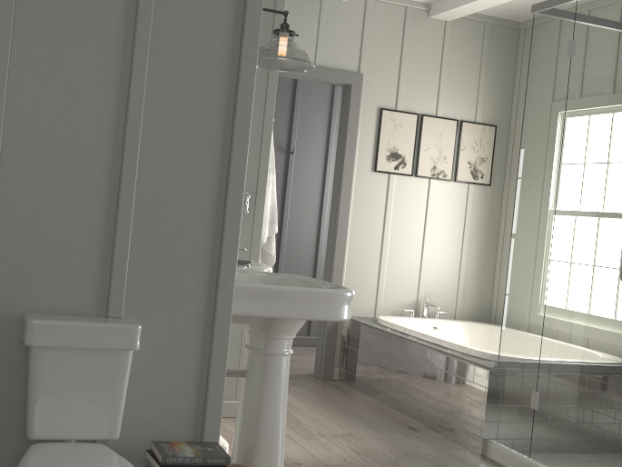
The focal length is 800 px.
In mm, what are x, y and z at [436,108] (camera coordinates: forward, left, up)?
(6041, -918, 924)

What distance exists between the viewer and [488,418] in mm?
4313

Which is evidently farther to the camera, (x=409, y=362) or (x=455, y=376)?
(x=409, y=362)

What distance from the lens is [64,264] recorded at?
2306mm

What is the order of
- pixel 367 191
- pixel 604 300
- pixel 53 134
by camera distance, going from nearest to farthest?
pixel 53 134 < pixel 604 300 < pixel 367 191

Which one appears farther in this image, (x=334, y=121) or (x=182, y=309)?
(x=334, y=121)

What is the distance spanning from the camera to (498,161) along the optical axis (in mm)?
6288

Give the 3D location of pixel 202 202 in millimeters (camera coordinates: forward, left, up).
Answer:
(2469, 335, 97)

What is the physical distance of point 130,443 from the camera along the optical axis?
2422 mm

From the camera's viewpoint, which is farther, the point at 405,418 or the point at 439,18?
the point at 439,18

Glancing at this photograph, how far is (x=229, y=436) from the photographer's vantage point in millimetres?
4055

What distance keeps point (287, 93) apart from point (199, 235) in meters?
4.65

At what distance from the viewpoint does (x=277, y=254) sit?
23.0 ft

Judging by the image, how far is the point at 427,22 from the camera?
5.97 metres

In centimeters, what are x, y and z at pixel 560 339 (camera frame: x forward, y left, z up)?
(393, -116, -50)

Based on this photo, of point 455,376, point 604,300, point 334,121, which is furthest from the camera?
point 334,121

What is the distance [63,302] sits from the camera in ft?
7.59

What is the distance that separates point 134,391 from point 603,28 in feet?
9.02

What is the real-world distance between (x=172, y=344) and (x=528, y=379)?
225 cm

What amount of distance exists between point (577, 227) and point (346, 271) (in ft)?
7.18

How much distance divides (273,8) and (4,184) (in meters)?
2.52

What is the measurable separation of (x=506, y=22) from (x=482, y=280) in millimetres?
1962

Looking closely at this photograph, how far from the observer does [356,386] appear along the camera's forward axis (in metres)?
5.58
